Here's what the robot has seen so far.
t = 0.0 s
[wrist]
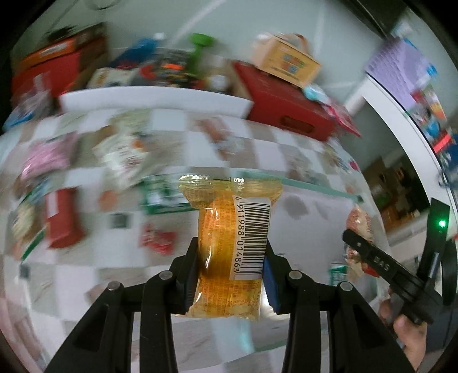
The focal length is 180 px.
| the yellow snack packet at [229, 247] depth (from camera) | 10cm |
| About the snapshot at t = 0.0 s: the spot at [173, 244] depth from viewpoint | 19cm |
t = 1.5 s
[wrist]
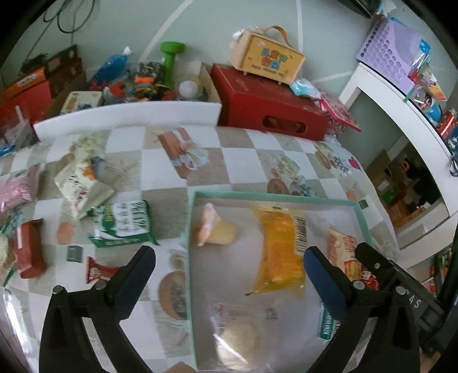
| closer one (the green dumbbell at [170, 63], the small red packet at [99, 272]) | the small red packet |
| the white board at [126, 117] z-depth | 25cm |
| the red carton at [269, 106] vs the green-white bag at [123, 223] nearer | the green-white bag |
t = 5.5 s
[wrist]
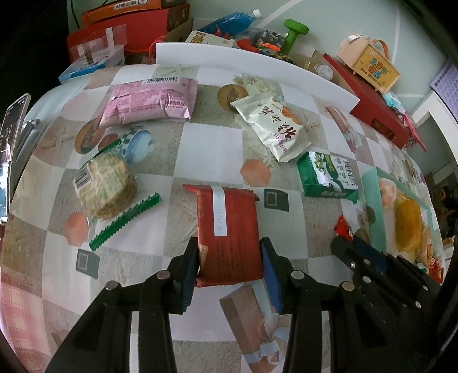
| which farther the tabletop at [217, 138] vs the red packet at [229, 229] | the tabletop |
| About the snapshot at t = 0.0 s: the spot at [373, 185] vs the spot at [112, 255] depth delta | 111cm |
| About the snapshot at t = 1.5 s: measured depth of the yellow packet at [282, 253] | 16cm |
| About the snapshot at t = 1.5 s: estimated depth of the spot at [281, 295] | 18cm |
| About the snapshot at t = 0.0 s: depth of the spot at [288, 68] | 44cm |
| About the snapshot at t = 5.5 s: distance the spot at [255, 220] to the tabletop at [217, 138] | 10cm |
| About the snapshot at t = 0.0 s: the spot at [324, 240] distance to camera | 27cm |
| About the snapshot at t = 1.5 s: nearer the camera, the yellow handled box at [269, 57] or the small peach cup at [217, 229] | the small peach cup |
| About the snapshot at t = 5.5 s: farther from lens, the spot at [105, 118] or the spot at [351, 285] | the spot at [105, 118] |
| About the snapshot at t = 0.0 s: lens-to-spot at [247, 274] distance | 10cm |
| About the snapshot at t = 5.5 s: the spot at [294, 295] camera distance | 7cm |
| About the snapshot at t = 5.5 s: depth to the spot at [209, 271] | 10cm |
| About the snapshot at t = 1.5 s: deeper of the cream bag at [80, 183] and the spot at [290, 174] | the spot at [290, 174] |
